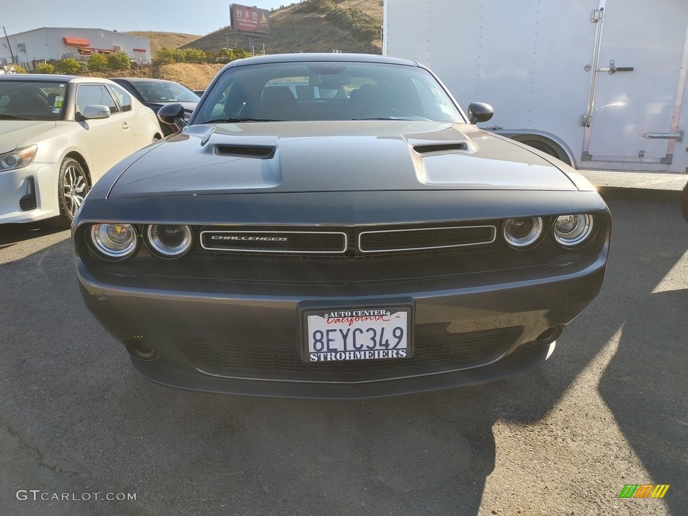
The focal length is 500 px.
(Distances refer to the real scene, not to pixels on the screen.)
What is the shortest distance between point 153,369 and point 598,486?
1.63m

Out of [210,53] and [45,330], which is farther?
[210,53]

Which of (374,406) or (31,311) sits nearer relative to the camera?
(374,406)

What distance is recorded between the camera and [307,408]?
217cm

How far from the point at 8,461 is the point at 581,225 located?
228 centimetres

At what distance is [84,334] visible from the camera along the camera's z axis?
2840 mm

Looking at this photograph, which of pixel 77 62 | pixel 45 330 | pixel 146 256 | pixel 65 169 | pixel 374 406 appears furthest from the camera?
pixel 77 62

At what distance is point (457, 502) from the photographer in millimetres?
1656

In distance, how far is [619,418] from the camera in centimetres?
208

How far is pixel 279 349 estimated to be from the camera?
5.64ft

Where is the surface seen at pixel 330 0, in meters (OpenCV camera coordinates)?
(-1.84, -36.27, 70.88)

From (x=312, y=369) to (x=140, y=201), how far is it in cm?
81

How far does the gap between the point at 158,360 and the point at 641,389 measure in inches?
82.6

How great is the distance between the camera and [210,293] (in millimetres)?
1593

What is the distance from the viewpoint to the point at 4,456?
6.17 ft

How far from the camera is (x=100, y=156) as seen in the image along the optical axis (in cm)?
543

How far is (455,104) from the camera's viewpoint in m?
3.07

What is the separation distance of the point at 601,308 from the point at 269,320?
242 cm

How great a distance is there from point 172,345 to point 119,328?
0.61ft

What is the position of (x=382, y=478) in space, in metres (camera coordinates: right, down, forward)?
(0.14, 0.78, 1.77)

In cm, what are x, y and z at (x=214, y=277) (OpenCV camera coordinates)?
(-42, 7, 165)

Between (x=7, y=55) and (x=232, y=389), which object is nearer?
(x=232, y=389)

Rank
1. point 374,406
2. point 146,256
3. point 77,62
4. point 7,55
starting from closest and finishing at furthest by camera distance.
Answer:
point 146,256, point 374,406, point 77,62, point 7,55
